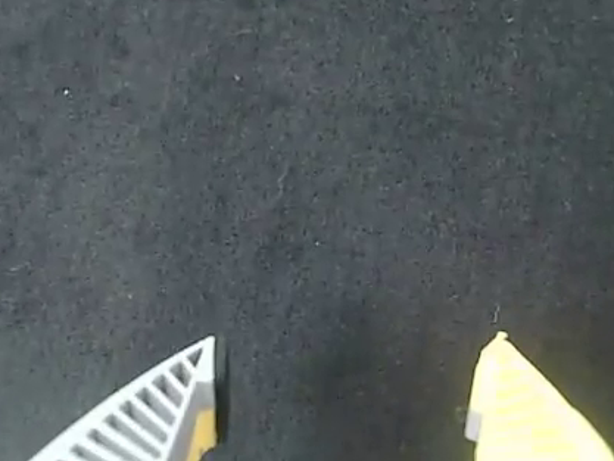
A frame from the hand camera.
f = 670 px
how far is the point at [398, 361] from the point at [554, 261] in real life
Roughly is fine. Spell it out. four centimetres
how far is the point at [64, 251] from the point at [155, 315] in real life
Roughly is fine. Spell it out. three centimetres
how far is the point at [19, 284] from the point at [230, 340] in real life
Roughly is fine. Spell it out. five centimetres
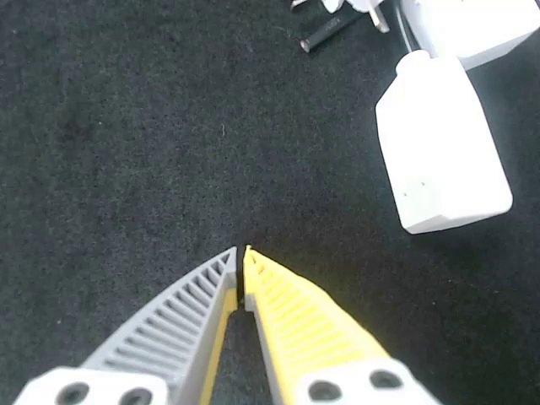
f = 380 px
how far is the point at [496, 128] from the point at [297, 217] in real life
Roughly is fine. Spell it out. eight centimetres
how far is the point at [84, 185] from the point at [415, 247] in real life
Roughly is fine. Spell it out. twelve centimetres
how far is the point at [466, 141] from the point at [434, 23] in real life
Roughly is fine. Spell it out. four centimetres
